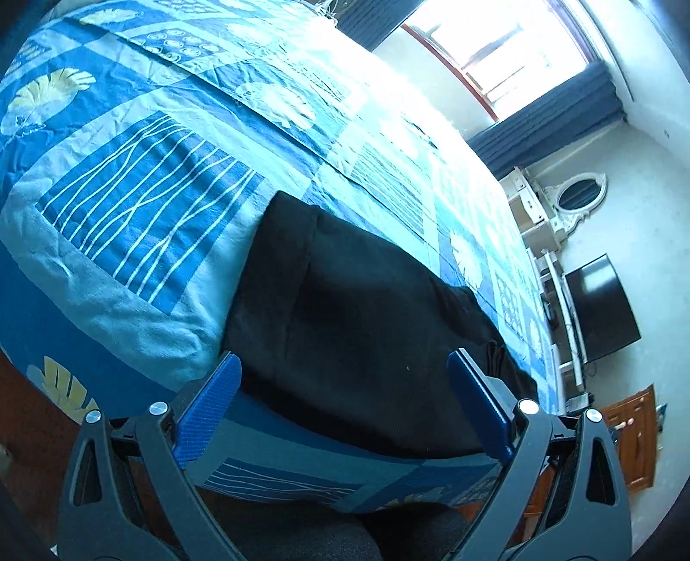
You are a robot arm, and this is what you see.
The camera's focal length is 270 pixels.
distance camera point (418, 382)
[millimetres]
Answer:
Roughly 214 millimetres
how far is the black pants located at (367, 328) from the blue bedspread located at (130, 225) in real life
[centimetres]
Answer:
Roughly 19.1 centimetres
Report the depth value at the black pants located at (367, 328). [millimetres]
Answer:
Roughly 199 millimetres
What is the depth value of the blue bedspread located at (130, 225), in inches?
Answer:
Roughly 5.3 inches
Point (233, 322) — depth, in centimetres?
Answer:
Roughly 14.9 centimetres
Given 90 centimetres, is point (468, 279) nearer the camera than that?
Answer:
Yes
